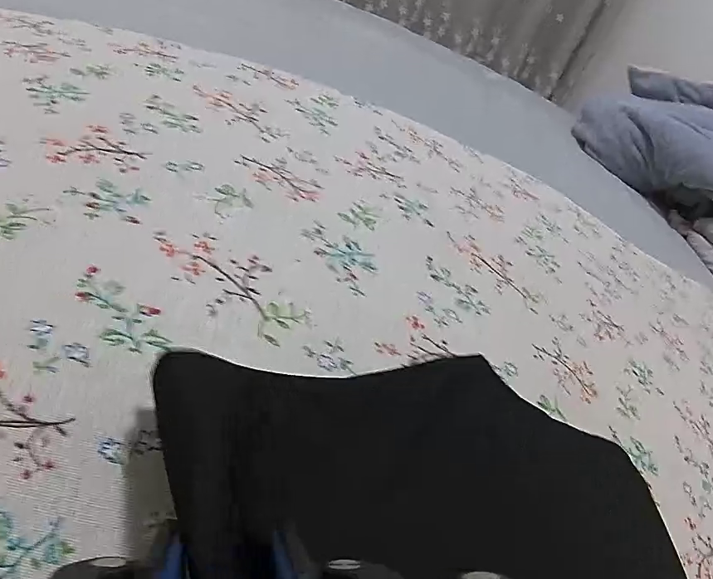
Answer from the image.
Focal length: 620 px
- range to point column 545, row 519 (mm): 224
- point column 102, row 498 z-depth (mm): 168
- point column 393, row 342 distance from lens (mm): 303
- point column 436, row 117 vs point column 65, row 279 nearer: point column 65, row 279
